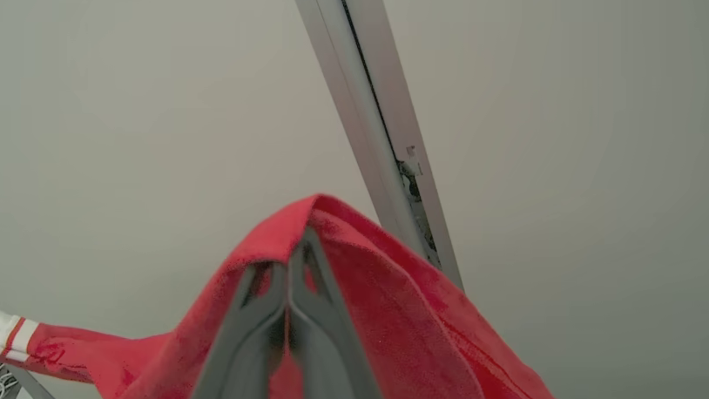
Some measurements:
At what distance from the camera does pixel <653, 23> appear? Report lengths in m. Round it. About 0.31 meters from the camera.
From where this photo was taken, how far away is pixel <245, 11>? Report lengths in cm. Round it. It's about 34 centimeters away.
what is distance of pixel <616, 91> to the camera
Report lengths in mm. Somewhere near 341 millimeters.
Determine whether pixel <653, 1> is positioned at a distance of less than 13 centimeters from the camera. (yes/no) No.
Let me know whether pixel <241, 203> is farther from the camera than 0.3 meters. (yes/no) Yes.
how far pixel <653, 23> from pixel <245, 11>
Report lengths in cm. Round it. Just about 29 centimeters.
